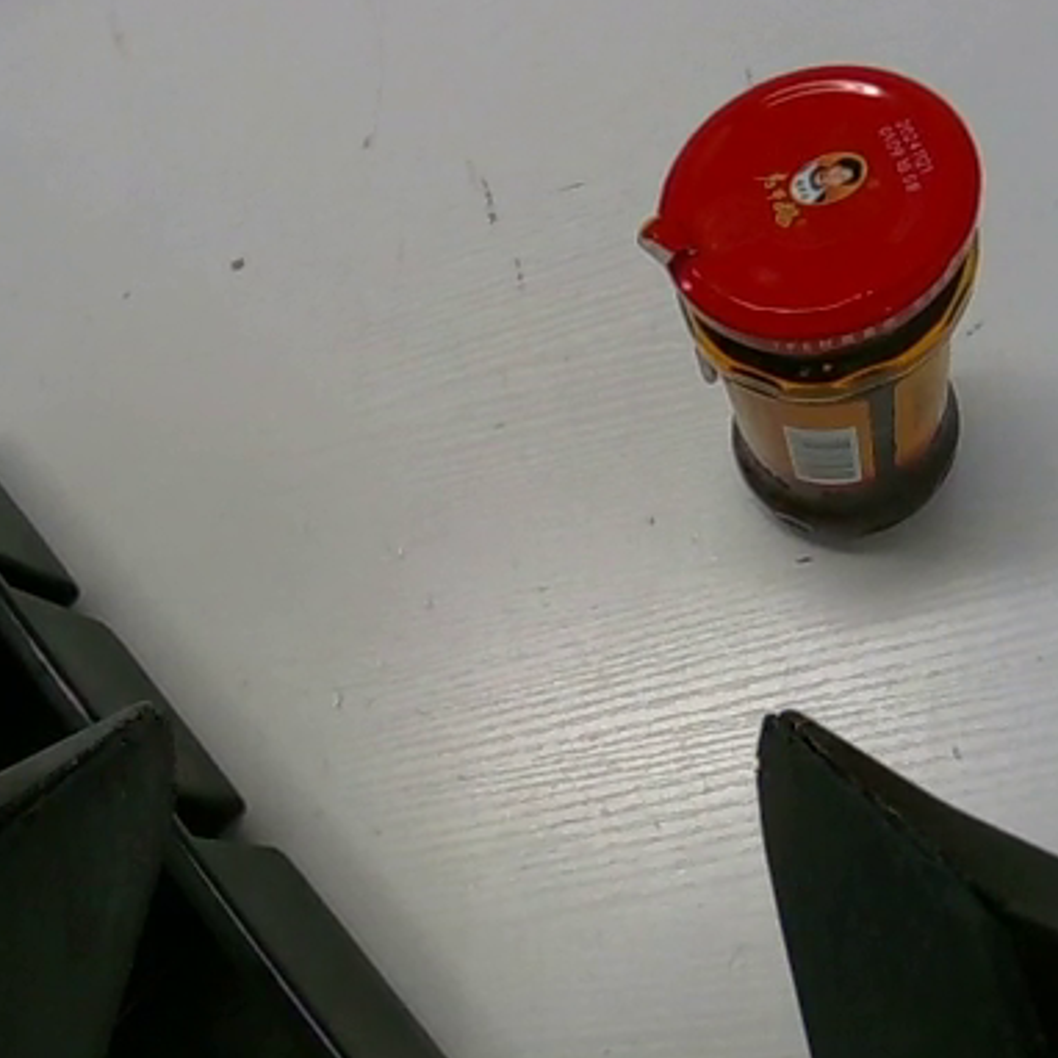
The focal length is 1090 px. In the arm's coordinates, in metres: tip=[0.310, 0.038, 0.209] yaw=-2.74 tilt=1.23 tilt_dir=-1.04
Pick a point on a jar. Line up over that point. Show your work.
Jar: at (815, 225)
Where the gripper would land: (712, 865)
Offset right in the image ≈ 0.050 m
Offset up in the image ≈ 0.116 m
Image right, in the arm's axes = (cos(yaw), sin(yaw)) = (cos(-2.74), sin(-2.74)) = (-0.920, -0.391)
Image up, in the arm's axes = (-sin(yaw), cos(yaw)) = (0.391, -0.920)
Move = offset right · image right + offset up · image up = 0.050 · (-0.920, -0.391) + 0.116 · (0.391, -0.920) = (-0.001, -0.126) m
Target = tip + move = (0.310, 0.038) + (-0.001, -0.126) = (0.309, -0.088) m
Distance to move = √((-0.001)² + (-0.126)²) = 0.126 m
Lined up to begin with (within 0.02 m)? 0.126 ≥ 0.02, so no
